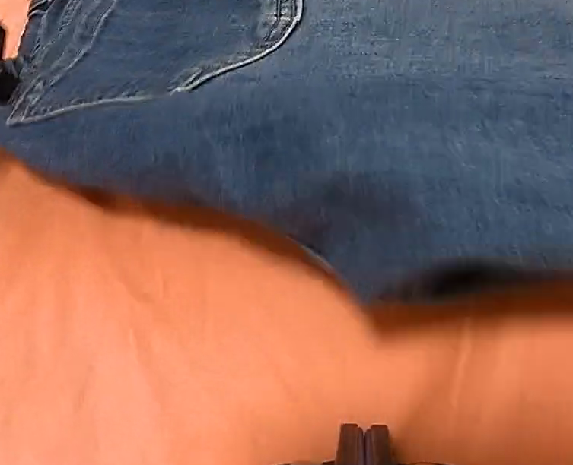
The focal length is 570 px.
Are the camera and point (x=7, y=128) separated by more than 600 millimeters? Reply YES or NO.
NO
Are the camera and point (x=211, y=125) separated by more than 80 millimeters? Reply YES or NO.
YES
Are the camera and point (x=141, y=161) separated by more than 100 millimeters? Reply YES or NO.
YES
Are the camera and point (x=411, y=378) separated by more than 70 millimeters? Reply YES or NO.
YES
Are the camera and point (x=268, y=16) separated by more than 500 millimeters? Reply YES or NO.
NO
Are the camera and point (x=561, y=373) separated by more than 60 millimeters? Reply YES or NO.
YES
